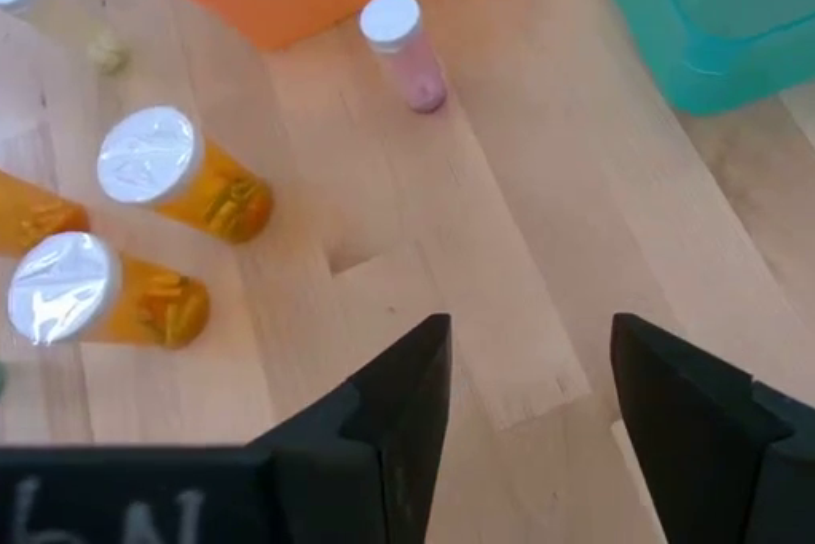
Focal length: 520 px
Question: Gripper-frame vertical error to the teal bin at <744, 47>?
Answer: 0.063 m up

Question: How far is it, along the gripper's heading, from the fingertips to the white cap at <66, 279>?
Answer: 0.088 m

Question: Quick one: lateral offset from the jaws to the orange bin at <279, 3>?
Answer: 0.119 m left

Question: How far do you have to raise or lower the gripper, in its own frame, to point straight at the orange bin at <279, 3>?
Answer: 0.087 m up

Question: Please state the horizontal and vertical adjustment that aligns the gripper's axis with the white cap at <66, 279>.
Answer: 0.175 m left; 0.022 m down

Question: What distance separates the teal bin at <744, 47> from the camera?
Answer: 0.196 m

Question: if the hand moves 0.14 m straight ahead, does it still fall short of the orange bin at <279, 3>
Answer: yes

